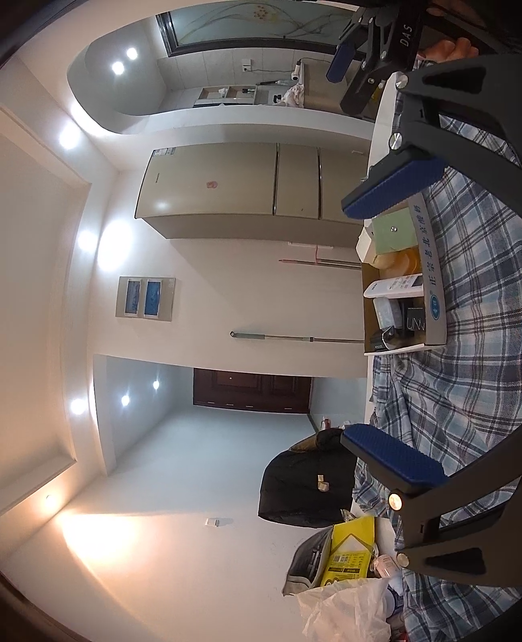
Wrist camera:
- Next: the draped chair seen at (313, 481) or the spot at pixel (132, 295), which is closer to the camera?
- The draped chair seen at (313, 481).
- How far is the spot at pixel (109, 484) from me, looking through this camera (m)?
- 1.56 m.
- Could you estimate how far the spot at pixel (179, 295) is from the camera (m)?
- 1.72 m.
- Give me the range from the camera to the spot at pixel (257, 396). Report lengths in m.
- 4.36 m.
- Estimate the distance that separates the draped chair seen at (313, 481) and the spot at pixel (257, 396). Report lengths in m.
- 3.23 m.
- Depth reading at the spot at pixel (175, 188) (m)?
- 1.22 m.
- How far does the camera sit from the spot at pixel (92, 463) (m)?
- 1.58 m.
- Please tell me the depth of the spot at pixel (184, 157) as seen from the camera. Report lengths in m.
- 1.22 m.
